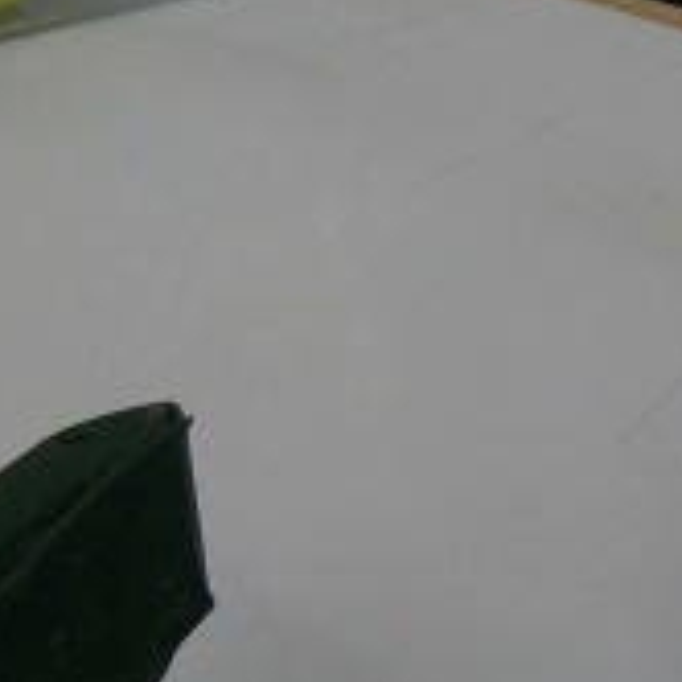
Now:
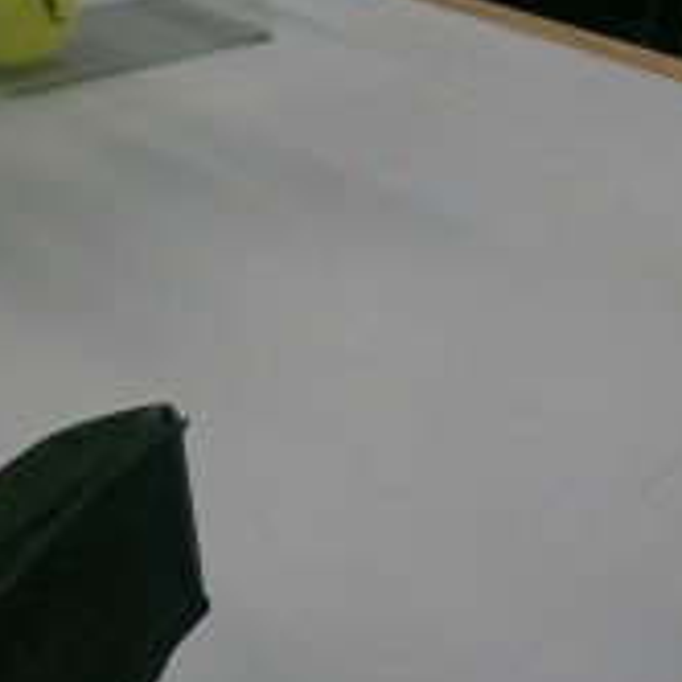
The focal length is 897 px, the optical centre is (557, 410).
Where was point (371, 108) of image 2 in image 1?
[347, 55]
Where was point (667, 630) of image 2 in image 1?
[650, 581]
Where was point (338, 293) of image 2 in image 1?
[312, 244]
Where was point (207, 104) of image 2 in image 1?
[176, 53]
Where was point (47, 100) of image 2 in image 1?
[9, 51]
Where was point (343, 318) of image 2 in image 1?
[316, 269]
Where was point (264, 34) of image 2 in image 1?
out of view
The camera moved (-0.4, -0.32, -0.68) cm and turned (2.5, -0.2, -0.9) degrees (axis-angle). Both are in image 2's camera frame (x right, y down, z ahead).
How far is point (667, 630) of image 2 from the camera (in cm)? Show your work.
Match in image 1: (650, 581)
Lens distortion: small
Without the rotation = (650, 581) rotated by (-2.5, 0.2, 0.9) degrees = (651, 623)
Disparity in x = 651 - 667 = -16 px
Pixels from centre = 651 - 557 = 94 px
Depth = (focal length * move right - pixels from centre * move ahead) / disparity = (897 * (-0.4) - 94 * (-0.68)) / (-16) = (-358.8 - (-63.92)) / (-16) = -294.88 / (-16) = 18.4 cm
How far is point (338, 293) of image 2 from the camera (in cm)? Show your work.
Match in image 1: (312, 244)
Lens distortion: small
Without the rotation = (312, 244) rotated by (-2.5, 0.2, 0.9) degrees = (319, 281)
Disparity in x = 319 - 338 = -19 px
Pixels from centre = 319 - 557 = -238 px
Depth = (focal length * move right - pixels from centre * move ahead) / disparity = (897 * (-0.4) - (-238) * (-0.68)) / (-19) = (-358.8 - 161.84) / (-19) = -520.64 / (-19) = 27.4 cm
